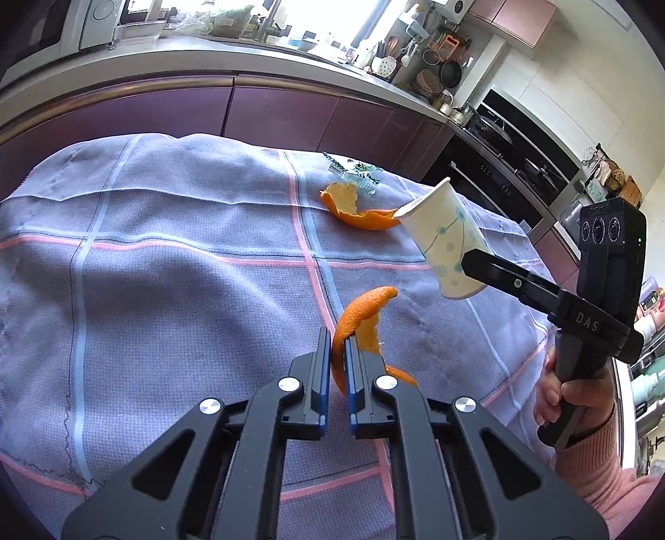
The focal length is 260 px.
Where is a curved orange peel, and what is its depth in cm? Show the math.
Pixel: (340, 197)
Endpoints: (324, 190), (391, 227)
Span in the image = sqrt((391 - 324)**2 + (227 - 190)**2) = 77 px
Real span ~ 7.6 cm
Depth = focal length * real span / span in the image = 260 * 7.6 / 77 = 25.7 cm
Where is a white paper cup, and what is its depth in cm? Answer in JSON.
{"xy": [437, 222], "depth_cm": 15.1}
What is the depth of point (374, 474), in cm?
10.9
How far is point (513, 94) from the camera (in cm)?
124.1
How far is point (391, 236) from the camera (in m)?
0.260
